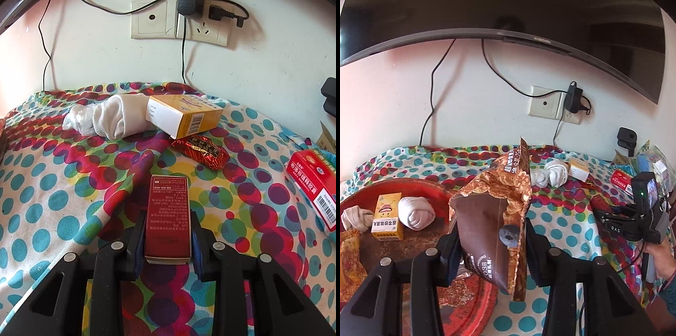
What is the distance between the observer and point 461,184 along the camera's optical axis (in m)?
0.329

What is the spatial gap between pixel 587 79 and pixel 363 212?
614mm

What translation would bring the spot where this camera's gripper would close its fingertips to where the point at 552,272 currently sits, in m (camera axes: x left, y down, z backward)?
(-0.036, 0.006, 0.065)

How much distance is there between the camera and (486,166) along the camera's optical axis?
1.285 ft

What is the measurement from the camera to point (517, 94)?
0.385 meters

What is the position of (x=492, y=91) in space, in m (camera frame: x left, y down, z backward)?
(0.036, -0.195, -0.371)

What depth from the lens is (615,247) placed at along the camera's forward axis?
245 mm

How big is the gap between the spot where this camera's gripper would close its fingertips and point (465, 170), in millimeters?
260

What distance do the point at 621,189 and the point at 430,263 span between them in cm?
53.0

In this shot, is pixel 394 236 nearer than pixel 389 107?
Yes

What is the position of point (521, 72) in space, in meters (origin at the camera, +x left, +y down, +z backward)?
(-0.038, -0.242, -0.349)

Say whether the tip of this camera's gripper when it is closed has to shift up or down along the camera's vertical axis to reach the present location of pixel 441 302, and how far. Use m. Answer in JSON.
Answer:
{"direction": "down", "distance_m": 0.131}

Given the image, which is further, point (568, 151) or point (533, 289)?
point (568, 151)

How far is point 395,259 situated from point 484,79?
1.372 feet

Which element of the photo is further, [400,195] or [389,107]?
[389,107]

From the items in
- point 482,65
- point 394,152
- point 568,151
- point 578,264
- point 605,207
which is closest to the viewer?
point 578,264

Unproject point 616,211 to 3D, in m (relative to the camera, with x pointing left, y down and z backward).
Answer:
(-0.246, 0.091, -0.285)

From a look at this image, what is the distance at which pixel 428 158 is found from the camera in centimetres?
37.7

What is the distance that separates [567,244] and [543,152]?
0.299 m

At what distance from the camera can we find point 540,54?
0.322 metres

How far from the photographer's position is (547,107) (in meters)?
0.407

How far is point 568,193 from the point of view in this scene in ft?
1.182

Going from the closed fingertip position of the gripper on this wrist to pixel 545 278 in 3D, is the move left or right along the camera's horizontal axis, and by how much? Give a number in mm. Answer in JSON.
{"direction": "right", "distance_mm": 31}

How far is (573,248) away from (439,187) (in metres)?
0.264

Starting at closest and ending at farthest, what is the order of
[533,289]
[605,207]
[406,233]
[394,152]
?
[533,289]
[406,233]
[605,207]
[394,152]

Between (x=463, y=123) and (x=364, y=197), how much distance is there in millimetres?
307

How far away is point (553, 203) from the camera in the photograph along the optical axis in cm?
32.7
